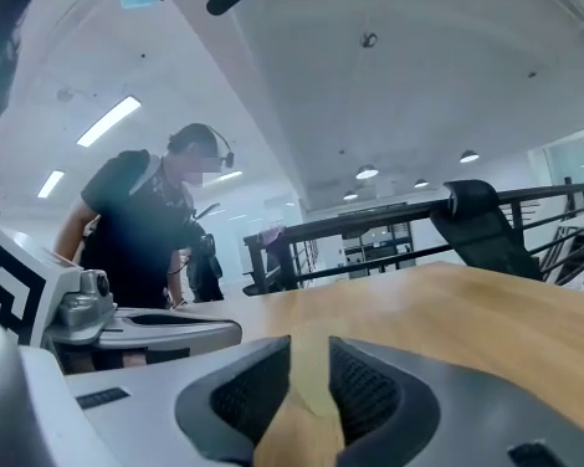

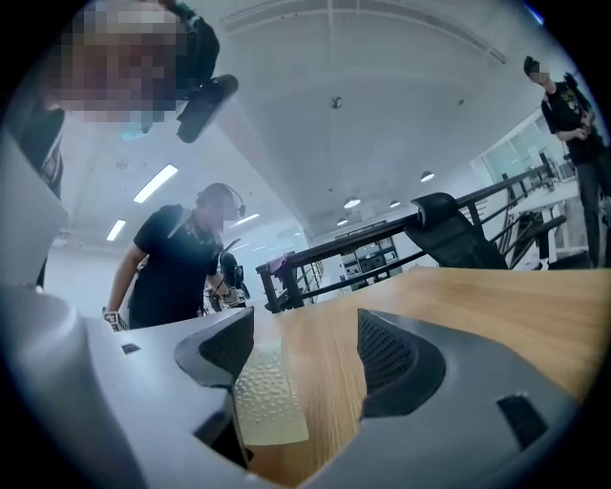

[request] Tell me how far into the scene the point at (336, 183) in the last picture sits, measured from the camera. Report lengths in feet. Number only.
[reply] 15.1
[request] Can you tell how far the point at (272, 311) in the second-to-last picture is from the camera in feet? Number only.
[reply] 1.8
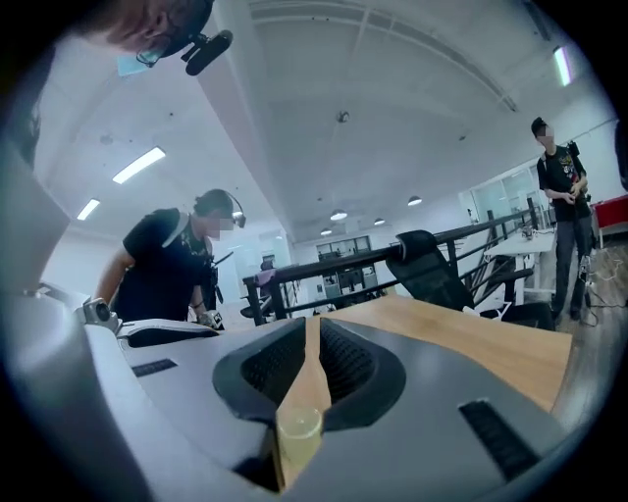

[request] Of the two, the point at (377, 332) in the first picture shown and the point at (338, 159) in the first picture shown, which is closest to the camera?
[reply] point at (377, 332) in the first picture shown
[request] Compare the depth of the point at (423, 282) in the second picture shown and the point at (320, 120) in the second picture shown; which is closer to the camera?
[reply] point at (423, 282) in the second picture shown
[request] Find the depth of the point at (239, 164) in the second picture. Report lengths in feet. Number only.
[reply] 10.0
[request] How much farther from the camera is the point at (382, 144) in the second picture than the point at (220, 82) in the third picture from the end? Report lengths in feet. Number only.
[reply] 2.3
